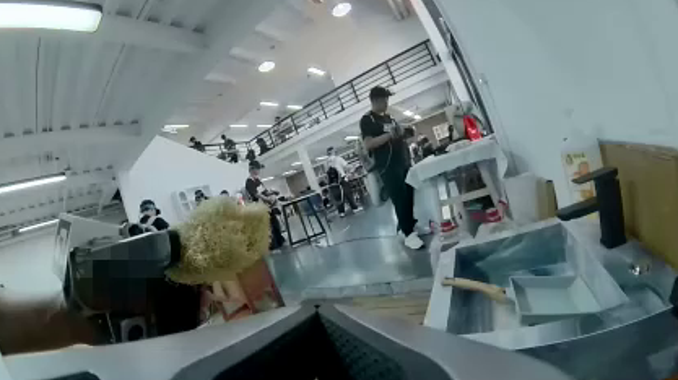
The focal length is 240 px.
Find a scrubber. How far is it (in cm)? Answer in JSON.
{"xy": [221, 241], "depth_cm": 14.6}
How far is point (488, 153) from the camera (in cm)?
138.1
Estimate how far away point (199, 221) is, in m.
0.15
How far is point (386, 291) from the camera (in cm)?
177.7
